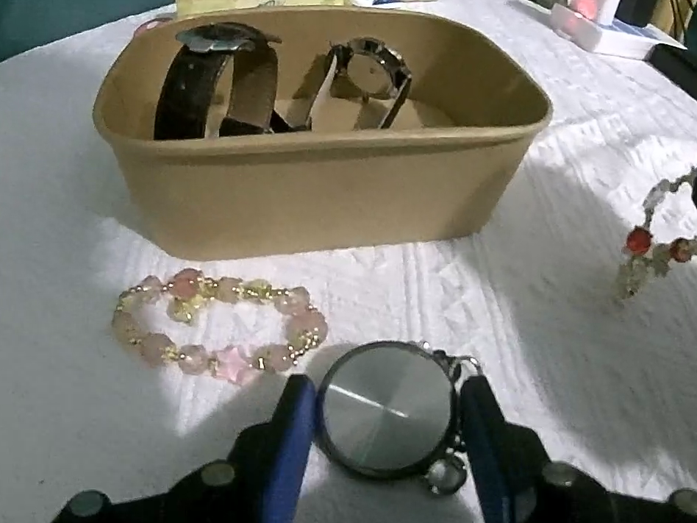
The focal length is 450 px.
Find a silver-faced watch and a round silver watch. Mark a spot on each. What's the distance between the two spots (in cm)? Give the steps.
Silver-faced watch: at (371, 71), depth ≈ 20.6 cm
Round silver watch: at (385, 408), depth ≈ 11.9 cm
Difference across the image ≈ 13.5 cm
Depth difference = 20.6 − 11.9 = 8.7 cm
Total distance = √(difference across the image² + depth difference²) = √(13.5² + 8.7²) = 16.1 cm
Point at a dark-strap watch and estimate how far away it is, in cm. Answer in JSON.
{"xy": [214, 79], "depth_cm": 12.6}
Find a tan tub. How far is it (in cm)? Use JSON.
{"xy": [315, 204], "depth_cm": 14.5}
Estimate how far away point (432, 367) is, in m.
0.12
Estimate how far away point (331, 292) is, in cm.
15.6
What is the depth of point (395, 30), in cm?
20.7
